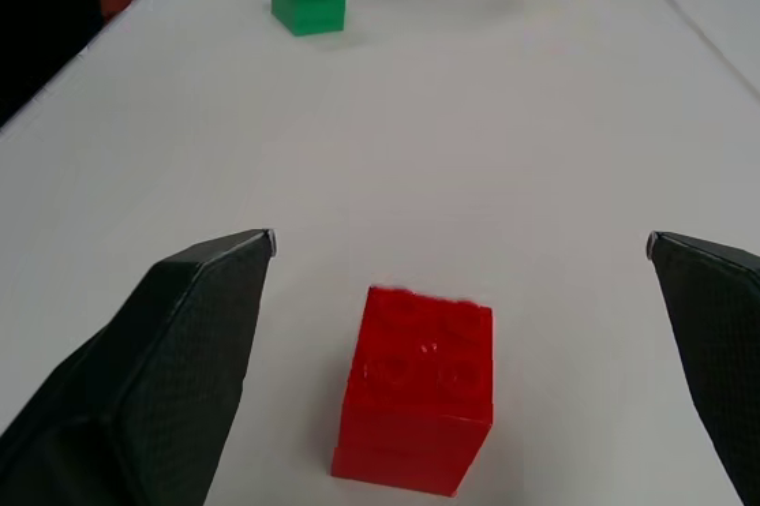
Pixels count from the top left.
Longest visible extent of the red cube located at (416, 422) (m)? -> 0.047 meters
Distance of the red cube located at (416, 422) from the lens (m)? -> 0.112 meters
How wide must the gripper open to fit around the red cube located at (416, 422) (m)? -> 0.031 meters
